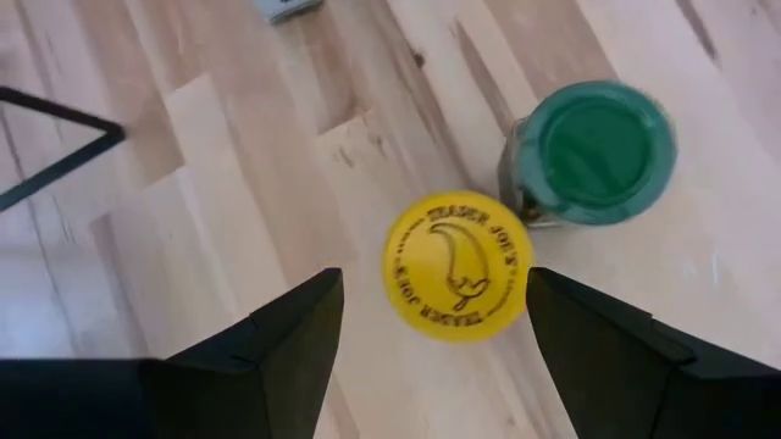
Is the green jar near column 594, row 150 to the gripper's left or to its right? Right.
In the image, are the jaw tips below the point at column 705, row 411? No.
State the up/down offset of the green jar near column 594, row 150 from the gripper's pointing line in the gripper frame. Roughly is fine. 4 centimetres up.
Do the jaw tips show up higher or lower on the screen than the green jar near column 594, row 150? Lower.
